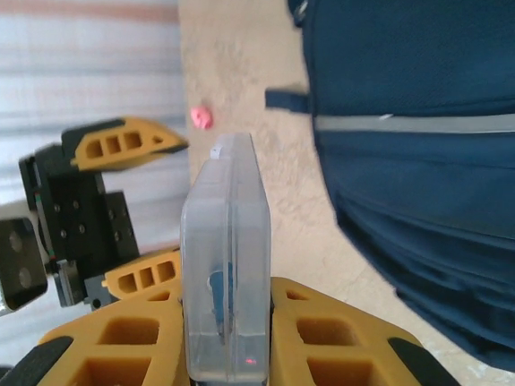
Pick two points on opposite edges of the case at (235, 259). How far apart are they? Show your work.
Physical size ≈ 1.7 cm
Endpoints: (181, 259), (270, 259)
Size in pixels = 270 - 181 = 89 px
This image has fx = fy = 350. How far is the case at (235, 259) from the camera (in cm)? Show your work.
Depth = focal length × physical size / size in pixels = 350 × 1.7 / 89 = 6.7 cm
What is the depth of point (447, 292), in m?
0.199
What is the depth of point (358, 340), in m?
0.067
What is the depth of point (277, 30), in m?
0.425
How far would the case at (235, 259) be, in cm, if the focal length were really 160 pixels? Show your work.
Depth = focal length × physical size / size in pixels = 160 × 1.7 / 89 = 3.1 cm
